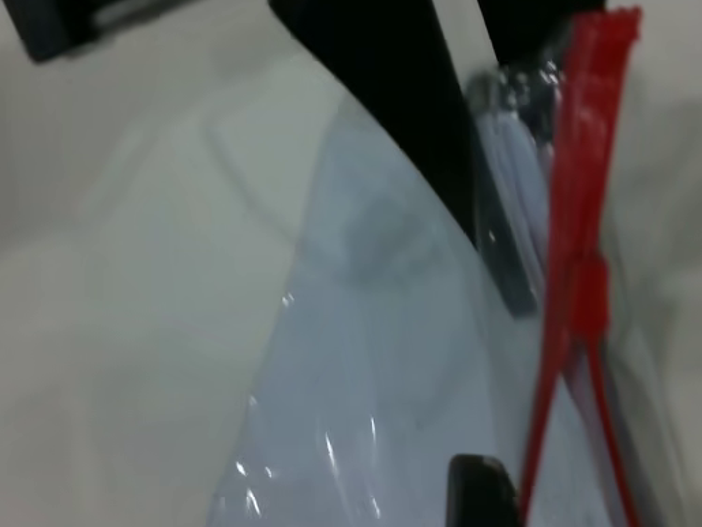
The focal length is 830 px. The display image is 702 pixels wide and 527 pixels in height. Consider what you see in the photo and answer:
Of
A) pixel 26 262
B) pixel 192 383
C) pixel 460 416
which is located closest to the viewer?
pixel 460 416

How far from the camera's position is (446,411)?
0.975 ft

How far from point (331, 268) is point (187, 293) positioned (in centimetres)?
6.6

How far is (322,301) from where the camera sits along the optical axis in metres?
0.329

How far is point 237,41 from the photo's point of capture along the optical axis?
0.385 meters

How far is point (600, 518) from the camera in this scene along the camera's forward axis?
0.271m

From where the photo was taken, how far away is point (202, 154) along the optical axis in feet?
1.220

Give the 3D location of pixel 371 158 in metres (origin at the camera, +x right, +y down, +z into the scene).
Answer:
(0.008, -0.043, 0.341)

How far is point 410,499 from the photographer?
0.959 ft

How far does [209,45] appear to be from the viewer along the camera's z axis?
39.0 centimetres

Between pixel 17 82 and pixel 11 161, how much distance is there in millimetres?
45

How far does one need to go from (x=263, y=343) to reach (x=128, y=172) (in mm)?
113

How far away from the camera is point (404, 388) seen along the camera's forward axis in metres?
0.305

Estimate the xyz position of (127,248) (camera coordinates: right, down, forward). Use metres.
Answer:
(-0.100, -0.007, 0.370)

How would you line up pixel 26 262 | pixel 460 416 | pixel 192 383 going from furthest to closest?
pixel 26 262, pixel 192 383, pixel 460 416

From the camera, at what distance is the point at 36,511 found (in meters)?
0.344

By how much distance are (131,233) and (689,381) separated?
0.774 ft

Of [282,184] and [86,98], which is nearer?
[282,184]

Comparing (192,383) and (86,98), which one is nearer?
(192,383)

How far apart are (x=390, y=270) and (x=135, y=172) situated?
0.137m

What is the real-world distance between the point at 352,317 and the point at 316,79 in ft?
0.362

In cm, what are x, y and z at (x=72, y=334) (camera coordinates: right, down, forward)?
(-12.4, 3.2, 36.6)
